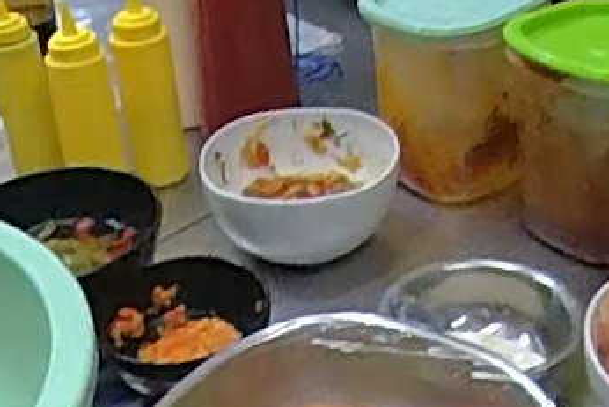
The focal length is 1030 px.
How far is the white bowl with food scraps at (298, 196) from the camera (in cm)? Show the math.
Edges: (197, 170), (399, 170)
True size ≈ 15.8 cm
Size in the image = 399 − 197 = 202 px
Distance = focal length × true size / size in the image = 1030 × 15.8 / 202 = 80.6 cm
